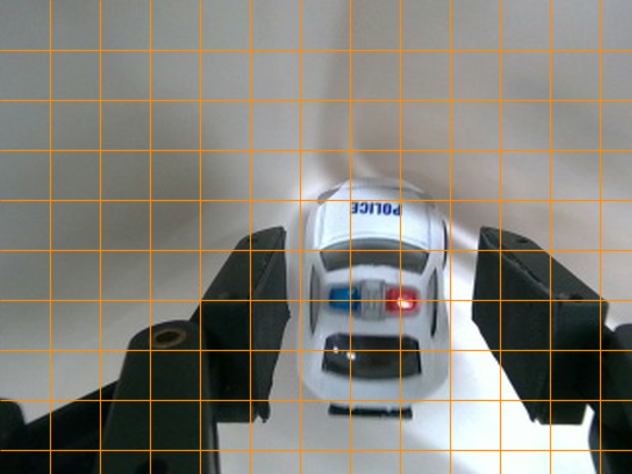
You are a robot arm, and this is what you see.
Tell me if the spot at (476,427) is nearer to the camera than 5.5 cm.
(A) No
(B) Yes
(A)
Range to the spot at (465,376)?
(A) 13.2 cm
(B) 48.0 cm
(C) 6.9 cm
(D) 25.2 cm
(A)
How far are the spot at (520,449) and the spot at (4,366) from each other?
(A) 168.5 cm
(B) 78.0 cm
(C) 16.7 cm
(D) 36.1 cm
(C)
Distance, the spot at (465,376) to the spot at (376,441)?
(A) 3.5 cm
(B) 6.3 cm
(A)
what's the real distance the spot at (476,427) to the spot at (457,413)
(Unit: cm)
0.7 cm
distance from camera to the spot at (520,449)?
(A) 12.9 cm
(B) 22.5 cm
(A)
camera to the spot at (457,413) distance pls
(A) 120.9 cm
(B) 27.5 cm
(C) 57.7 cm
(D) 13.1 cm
(D)
